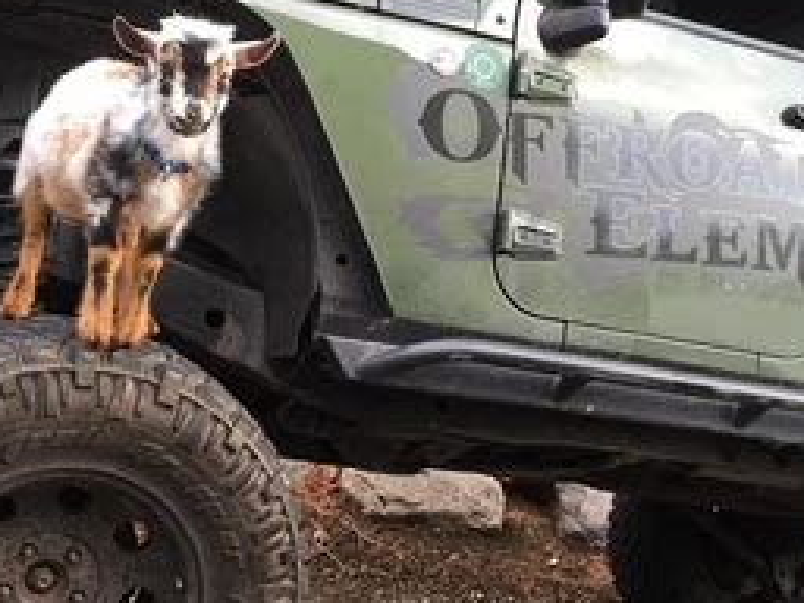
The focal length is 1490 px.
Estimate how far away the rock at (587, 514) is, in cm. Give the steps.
Edge pixels: (584, 485), (584, 542)
True size ≈ 25.4 cm
Size in the image = 542 − 485 = 57 px
Depth = focal length × true size ÷ size in the image = 1490 × 25.4 ÷ 57 = 664.0 cm
